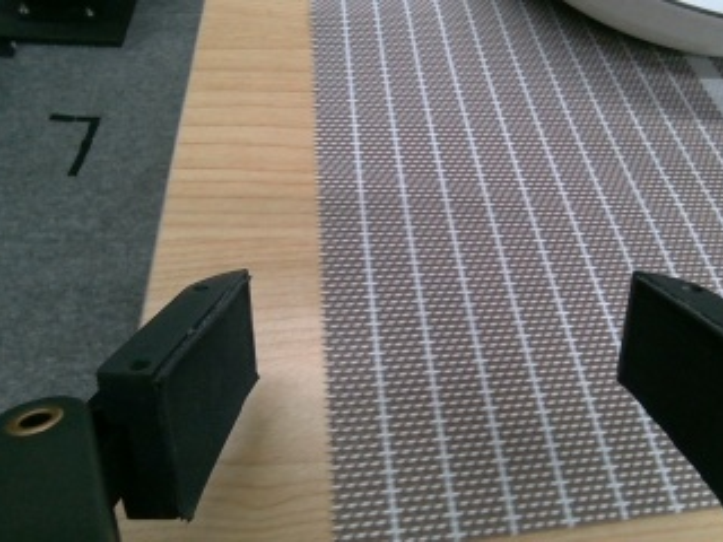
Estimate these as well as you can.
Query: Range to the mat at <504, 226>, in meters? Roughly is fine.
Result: about 0.14 meters
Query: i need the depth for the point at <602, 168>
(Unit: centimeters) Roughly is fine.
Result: about 16 centimeters
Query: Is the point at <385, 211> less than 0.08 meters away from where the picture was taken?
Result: nope
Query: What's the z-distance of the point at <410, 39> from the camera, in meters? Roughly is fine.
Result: about 0.18 meters
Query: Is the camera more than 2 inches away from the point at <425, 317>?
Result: yep
